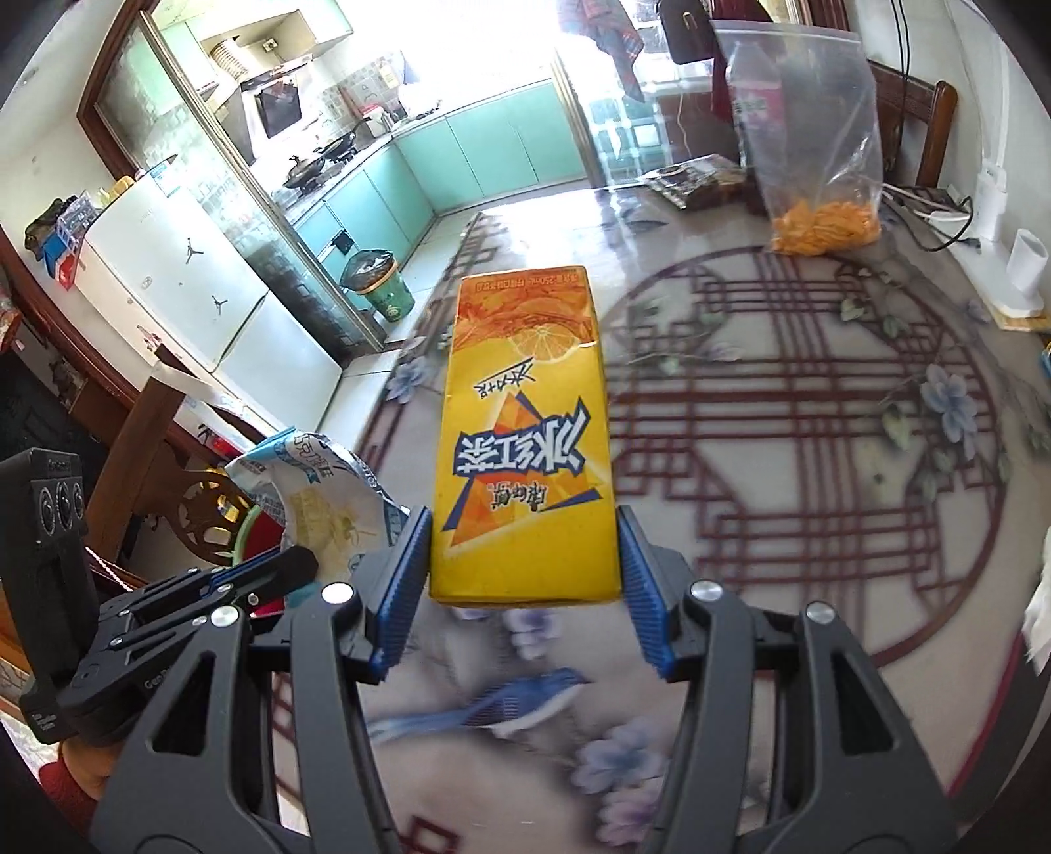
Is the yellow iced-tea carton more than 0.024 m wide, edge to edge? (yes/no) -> yes
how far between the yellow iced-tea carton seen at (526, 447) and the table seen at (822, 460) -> 0.249 m
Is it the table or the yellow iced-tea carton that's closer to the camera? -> the yellow iced-tea carton
